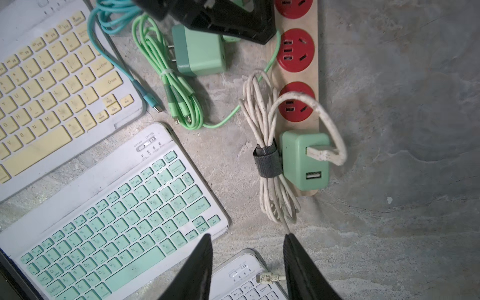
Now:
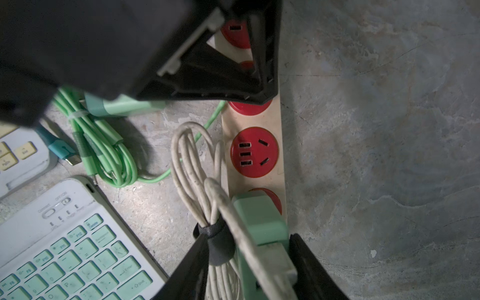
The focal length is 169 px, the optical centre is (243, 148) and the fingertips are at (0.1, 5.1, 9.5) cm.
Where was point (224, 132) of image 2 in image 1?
[274, 84]
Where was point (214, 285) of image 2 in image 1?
[267, 193]
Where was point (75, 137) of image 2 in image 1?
[164, 89]
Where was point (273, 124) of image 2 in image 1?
[312, 79]
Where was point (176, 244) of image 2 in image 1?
[228, 179]
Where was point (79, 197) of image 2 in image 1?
[162, 137]
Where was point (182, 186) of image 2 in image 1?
[250, 115]
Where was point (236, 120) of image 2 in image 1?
[283, 75]
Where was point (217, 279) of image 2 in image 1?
[269, 188]
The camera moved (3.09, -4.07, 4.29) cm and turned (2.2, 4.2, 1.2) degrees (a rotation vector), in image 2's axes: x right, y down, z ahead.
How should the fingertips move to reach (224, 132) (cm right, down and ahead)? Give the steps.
Match in image 1: (274, 84)
Lens distortion: small, but non-square pixels can throw off triangulation
Depth by eye ~ 12.7 cm
Right of the camera = (x - centre x) * depth / focal length = (224 - 243) * 12.7 / 169 = -1.4 cm
Down from the camera = (y - centre y) * depth / focal length = (132 - 148) * 12.7 / 169 = -1.2 cm
From the fingertips = (right, down, depth) - fingertips = (-1.4, -1.2, 12.7) - (0.1, 5.1, 9.5) = (-1.5, -6.3, 3.2) cm
Between the fingers? no
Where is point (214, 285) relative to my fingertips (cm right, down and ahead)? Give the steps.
Match in image 1: (267, 193)
Lens distortion: small
Without the rotation = (267, 193) rotated by (-2.2, -4.2, -1.2) degrees = (256, 199)
Disparity in y = 199 - 285 = -86 px
Pixels from centre = 199 - 148 = 51 px
Depth = (focal length * move down - pixels from centre * move ahead) / disparity = (169 * (-4.07) - 51 * 4.29) / (-86) = (-687.83 - 218.79) / (-86) = -906.62 / (-86) = 10.5 cm
Right of the camera ~ -1.9 cm
Down from the camera ~ 8.0 cm
From the fingertips = (right, down, depth) - fingertips = (-1.9, 8.0, 10.5) - (0.1, 5.1, 9.5) = (-2.0, 2.9, 1.0) cm
Between the fingers? no
